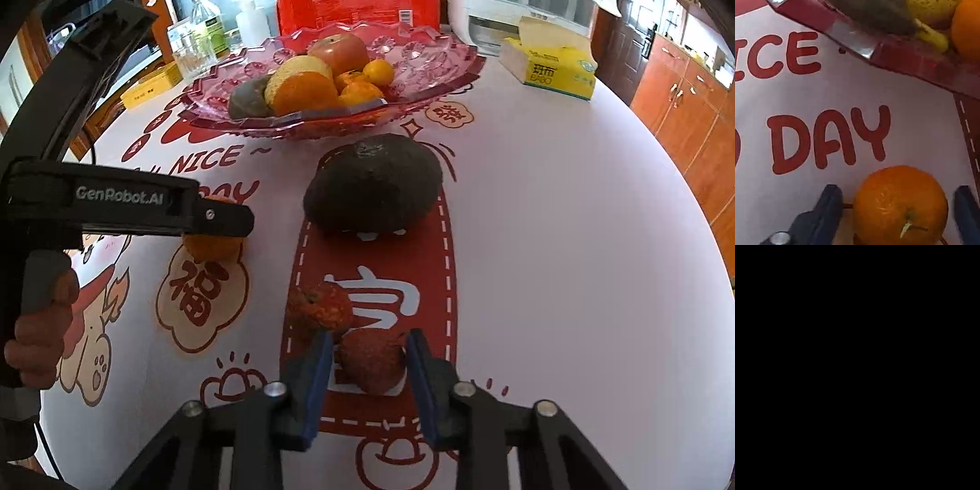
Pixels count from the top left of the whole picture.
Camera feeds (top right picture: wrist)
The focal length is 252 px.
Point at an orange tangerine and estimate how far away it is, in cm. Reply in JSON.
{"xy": [900, 211], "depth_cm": 9.7}
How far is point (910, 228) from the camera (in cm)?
9.4
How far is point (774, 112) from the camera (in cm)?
12.8
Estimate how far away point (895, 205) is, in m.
0.098
